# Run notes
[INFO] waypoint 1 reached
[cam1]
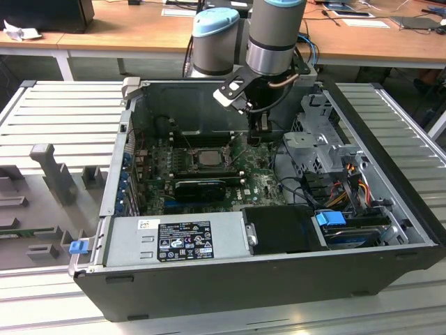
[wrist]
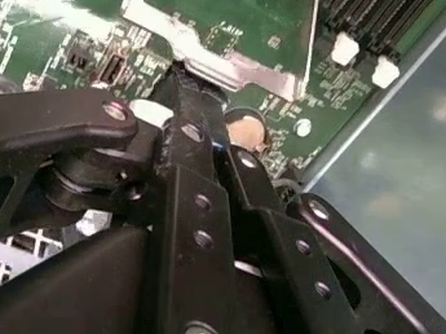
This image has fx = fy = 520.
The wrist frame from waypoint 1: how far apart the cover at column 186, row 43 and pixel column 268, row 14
3.7 cm
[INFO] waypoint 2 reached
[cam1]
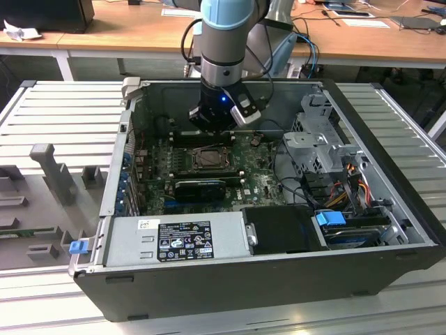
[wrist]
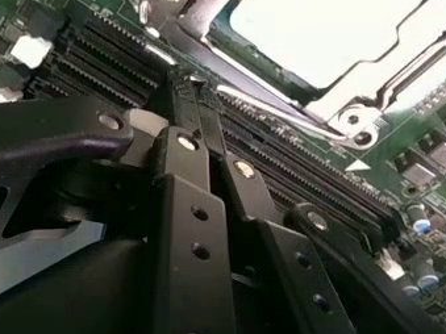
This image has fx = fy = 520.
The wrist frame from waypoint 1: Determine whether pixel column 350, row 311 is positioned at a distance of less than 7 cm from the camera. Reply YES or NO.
NO
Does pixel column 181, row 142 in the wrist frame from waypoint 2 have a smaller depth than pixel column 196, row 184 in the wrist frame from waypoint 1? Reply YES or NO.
NO
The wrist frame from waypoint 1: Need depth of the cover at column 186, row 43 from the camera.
18.2 cm
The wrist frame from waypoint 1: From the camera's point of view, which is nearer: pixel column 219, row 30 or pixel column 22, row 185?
Pixel column 22, row 185
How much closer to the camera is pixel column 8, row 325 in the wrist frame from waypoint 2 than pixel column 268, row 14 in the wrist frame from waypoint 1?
13.6 cm
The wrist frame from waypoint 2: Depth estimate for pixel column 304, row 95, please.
16.6 cm
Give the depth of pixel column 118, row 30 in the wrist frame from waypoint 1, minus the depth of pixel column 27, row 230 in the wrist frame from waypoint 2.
9.2 cm
